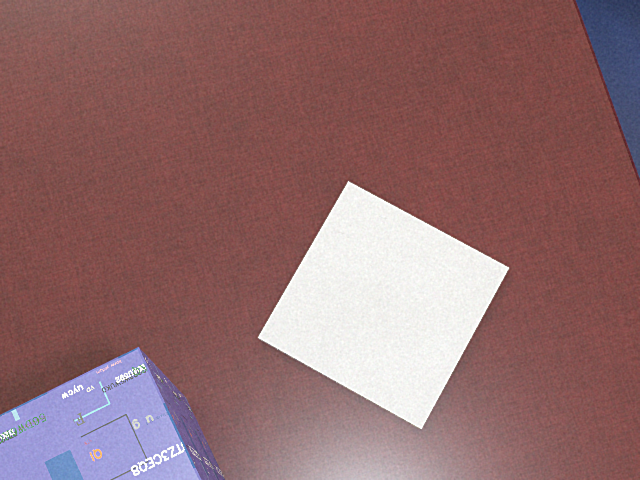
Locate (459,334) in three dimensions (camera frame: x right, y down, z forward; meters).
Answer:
(0.070, 0.047, 0.686)

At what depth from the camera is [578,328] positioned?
690 mm

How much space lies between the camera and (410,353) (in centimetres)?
68.4

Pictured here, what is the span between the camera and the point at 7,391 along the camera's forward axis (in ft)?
2.25

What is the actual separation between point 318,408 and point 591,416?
0.446 feet

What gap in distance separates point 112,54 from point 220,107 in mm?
65

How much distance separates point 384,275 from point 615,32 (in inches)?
29.85

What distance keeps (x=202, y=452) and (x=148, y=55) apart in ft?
0.77

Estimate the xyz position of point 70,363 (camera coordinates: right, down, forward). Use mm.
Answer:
(-126, 62, 690)

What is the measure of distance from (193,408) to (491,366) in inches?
5.95

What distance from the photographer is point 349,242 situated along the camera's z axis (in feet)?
2.29

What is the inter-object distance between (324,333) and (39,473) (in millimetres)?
209

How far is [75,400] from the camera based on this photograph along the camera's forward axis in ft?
1.70

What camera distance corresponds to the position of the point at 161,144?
2.348 ft

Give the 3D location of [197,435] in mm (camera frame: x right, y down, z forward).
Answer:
(-56, 89, 624)

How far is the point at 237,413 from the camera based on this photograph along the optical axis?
2.240 feet

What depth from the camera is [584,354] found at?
68.7 cm

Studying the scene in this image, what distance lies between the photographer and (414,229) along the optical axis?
69.8 centimetres
